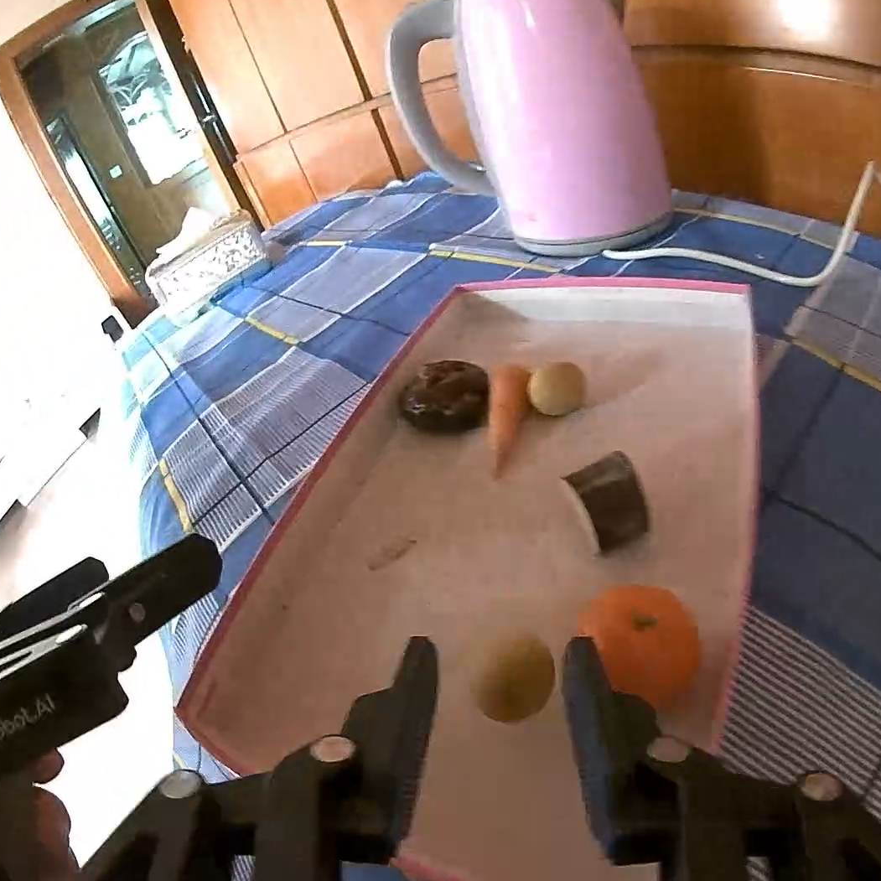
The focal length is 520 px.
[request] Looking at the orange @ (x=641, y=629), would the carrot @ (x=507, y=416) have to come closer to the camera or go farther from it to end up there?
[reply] Closer
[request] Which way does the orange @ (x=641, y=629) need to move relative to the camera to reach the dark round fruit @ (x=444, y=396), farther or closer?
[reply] Farther
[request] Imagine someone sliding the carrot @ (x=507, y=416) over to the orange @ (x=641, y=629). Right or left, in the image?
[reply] Right
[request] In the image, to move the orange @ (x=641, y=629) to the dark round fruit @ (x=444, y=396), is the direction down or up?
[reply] Up
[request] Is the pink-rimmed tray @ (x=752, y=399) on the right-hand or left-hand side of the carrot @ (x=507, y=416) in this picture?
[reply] Right
